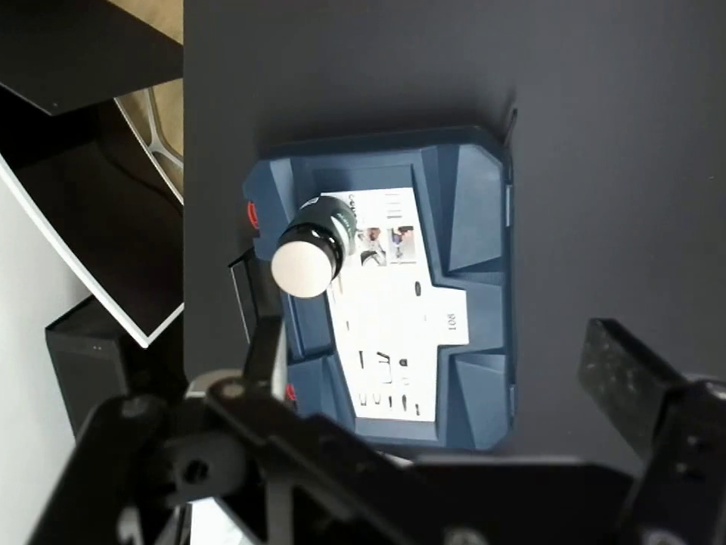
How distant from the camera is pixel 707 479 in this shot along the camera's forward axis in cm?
8.6

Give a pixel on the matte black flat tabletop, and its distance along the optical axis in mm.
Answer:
(640,188), 593 mm

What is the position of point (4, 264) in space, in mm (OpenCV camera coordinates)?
(-818, -18, 1226)

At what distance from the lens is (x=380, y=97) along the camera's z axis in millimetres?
605

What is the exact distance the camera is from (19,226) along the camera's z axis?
125.6 cm

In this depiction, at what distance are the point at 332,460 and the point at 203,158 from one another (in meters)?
0.645

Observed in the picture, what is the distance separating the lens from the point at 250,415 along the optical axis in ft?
0.344

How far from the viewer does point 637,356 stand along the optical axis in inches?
5.35

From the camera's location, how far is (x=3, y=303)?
1.224m

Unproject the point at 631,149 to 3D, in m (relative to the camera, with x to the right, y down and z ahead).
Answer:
(0.271, -0.125, 0.579)

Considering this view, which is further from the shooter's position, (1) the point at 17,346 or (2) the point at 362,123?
(1) the point at 17,346

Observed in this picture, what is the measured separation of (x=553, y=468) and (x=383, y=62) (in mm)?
555

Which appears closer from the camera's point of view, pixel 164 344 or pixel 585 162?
pixel 585 162

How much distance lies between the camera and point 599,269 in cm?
63.9

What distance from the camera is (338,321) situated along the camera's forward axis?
636 millimetres

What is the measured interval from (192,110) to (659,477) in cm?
66.2

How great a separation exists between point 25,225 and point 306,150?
101.4cm

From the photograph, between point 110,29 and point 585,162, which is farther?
point 110,29
